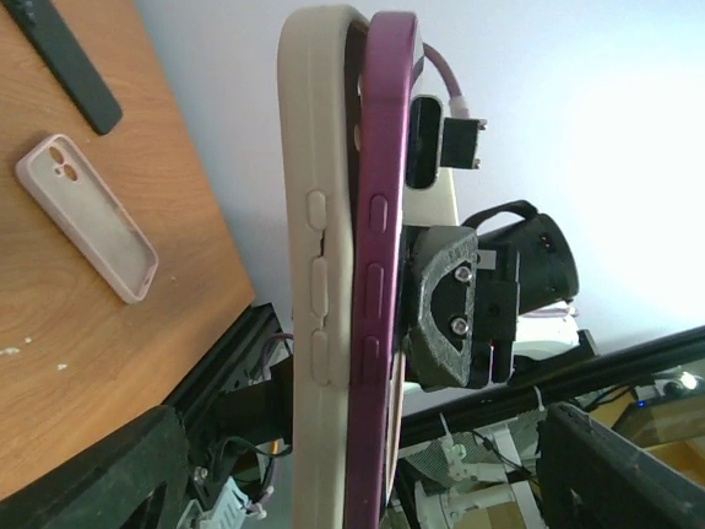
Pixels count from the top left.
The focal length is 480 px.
Which side of the image would the pale beige phone case near x=55, y=172 move toward on its way to the purple phone near x=392, y=48, the left or the right?
Right.
Does the purple phone near x=392, y=48 have to move farther from or closer to the camera to get to the pale beige phone case near x=55, y=172?
Farther.
